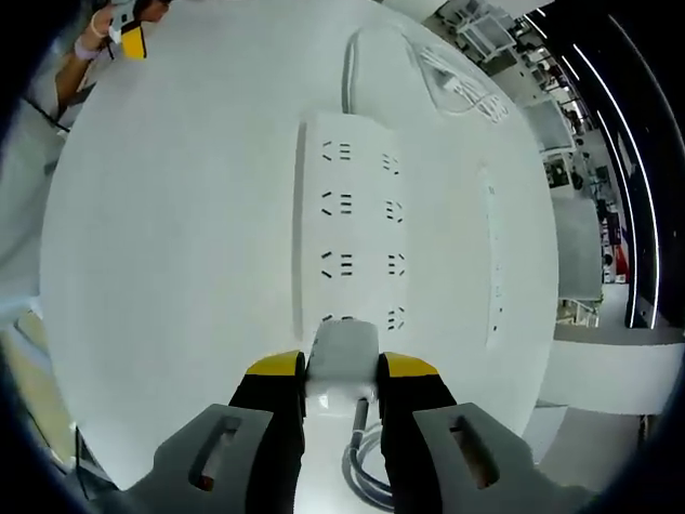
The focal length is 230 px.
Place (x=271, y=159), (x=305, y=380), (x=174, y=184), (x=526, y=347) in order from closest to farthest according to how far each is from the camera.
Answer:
(x=305, y=380)
(x=174, y=184)
(x=271, y=159)
(x=526, y=347)

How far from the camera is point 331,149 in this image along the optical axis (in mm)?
169

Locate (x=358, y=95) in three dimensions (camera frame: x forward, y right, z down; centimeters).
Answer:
(21.8, 1.9, -18.7)

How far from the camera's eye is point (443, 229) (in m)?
0.252

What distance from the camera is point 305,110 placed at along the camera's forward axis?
0.629ft

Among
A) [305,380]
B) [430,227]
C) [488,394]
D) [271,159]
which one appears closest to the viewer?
[305,380]

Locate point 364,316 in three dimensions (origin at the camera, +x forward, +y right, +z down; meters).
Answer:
(0.165, 0.016, 0.044)

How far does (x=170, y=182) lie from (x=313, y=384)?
17.7 centimetres

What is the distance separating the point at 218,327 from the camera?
152 mm

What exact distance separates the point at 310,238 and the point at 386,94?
22.1 cm

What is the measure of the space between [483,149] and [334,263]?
1.190 ft

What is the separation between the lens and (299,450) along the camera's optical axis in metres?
0.054

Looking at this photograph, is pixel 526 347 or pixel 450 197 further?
pixel 526 347

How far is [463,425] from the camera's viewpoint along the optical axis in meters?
0.050

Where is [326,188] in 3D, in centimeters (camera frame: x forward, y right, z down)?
(16.6, -1.2, -5.1)

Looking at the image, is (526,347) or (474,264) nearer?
(474,264)

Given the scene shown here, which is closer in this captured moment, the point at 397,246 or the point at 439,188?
the point at 397,246

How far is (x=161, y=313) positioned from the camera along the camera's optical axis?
0.132 metres

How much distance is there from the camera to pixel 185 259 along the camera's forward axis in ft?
0.471

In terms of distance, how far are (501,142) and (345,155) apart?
17.42 inches

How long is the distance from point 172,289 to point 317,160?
0.497ft

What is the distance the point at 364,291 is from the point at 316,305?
0.036 metres

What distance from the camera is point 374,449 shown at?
210 millimetres
